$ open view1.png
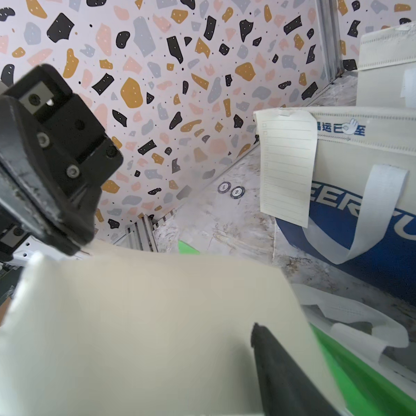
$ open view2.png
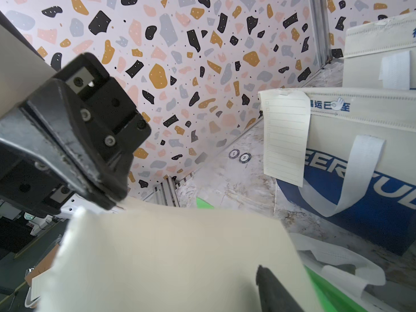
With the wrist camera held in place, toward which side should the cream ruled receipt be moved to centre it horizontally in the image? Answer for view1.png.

left

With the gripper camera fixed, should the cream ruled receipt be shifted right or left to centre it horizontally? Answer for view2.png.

left

